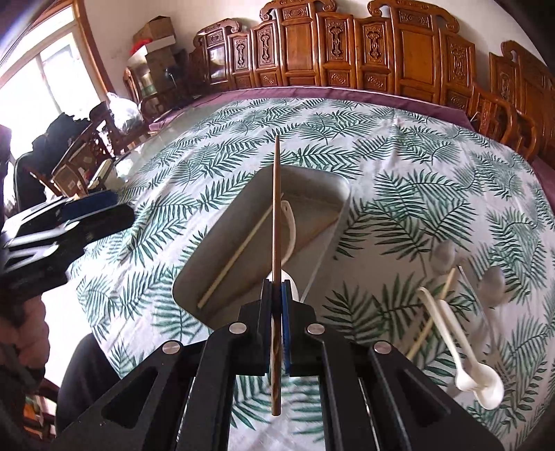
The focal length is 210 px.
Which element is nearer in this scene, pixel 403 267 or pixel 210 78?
pixel 403 267

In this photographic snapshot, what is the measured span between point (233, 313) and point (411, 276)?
0.198 meters

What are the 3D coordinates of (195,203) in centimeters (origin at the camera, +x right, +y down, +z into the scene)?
(-13.7, -5.2, 34.4)

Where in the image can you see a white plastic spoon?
[464, 347]

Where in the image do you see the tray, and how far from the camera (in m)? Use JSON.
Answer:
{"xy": [312, 187], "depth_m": 0.269}

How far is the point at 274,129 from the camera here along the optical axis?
0.462 metres

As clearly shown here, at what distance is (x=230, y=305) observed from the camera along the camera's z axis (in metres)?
0.221

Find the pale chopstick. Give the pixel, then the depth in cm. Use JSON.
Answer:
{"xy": [239, 249], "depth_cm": 26.1}

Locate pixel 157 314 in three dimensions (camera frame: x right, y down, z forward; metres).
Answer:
(-0.151, 0.102, 0.227)

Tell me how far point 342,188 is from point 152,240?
298 millimetres

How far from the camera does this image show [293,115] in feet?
1.652

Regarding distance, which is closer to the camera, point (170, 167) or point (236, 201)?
point (236, 201)

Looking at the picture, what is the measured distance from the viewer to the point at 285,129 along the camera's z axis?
45.2cm

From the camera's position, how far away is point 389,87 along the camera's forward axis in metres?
0.839

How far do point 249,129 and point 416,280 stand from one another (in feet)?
1.583

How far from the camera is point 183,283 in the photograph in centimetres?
19.8

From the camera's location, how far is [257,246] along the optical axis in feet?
0.859

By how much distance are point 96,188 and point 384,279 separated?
650 mm

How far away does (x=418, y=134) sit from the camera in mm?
366

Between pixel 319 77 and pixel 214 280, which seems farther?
pixel 319 77

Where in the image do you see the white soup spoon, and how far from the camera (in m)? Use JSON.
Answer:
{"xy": [292, 226], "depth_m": 0.268}

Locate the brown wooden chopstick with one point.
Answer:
(276, 194)

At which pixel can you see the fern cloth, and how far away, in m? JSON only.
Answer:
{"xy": [398, 146], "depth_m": 0.344}
